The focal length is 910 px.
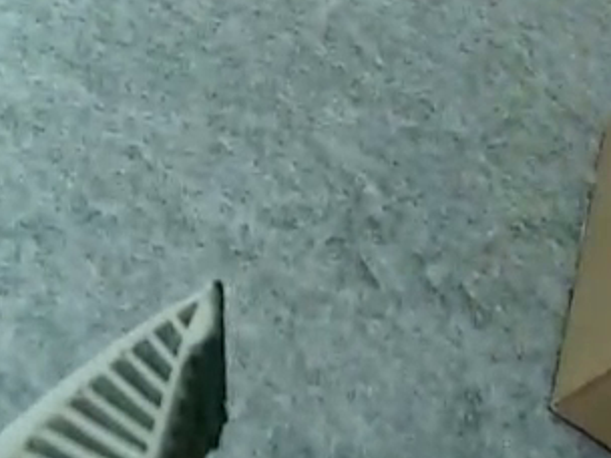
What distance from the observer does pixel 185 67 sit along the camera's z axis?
297 mm

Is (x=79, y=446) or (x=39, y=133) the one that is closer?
(x=79, y=446)

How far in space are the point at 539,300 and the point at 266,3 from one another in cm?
14.7

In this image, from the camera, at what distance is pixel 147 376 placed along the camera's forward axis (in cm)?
10.9

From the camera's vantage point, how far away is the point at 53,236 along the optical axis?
0.785 feet

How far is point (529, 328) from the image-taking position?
0.965ft

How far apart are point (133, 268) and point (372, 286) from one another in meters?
0.07

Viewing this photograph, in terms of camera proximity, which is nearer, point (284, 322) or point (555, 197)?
point (284, 322)

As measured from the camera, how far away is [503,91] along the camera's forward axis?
1.212ft

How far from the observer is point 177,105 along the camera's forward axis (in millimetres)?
285

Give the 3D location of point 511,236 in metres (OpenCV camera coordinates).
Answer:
(0.073, 0.002, 0.317)

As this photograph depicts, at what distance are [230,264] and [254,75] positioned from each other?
0.08 m

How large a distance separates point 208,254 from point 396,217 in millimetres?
72

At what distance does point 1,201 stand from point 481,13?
24.3 cm

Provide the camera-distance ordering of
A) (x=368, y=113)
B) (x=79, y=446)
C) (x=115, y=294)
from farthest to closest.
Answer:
(x=368, y=113), (x=115, y=294), (x=79, y=446)

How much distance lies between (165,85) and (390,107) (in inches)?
3.42

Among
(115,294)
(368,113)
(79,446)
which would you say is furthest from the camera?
(368,113)

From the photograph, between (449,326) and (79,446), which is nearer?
(79,446)

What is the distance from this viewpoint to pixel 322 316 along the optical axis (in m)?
0.26

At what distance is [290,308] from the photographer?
0.26 meters

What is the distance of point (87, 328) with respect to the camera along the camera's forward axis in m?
0.23

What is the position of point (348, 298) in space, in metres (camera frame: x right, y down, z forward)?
(0.013, 0.020, 0.268)

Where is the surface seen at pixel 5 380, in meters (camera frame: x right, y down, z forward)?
(-0.068, 0.034, 0.212)
